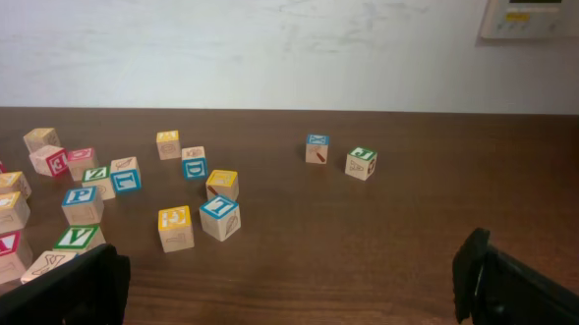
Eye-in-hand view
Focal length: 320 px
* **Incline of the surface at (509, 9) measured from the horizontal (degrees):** 89 degrees
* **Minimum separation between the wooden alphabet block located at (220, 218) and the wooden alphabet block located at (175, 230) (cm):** 1.1cm
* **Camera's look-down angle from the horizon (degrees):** 32 degrees
